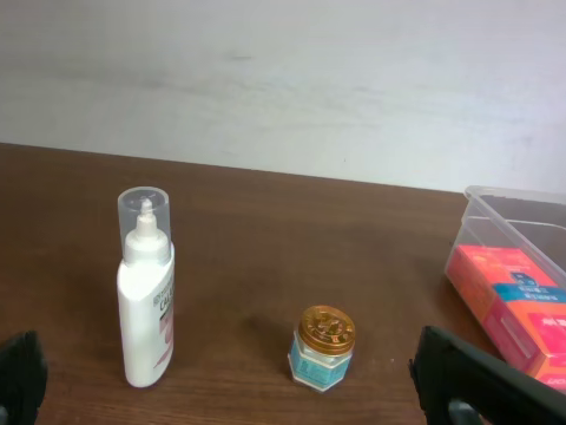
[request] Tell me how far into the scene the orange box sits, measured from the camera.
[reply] 28.4 cm.
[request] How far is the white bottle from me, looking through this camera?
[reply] 22.6 cm.
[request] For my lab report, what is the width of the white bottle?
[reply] 3.4 cm.
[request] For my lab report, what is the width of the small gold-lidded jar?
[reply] 4.1 cm.
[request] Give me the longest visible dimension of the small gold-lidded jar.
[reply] 5.9 cm.
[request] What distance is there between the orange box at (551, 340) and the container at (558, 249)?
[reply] 17.2 cm.
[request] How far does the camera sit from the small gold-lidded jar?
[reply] 26.3 cm.
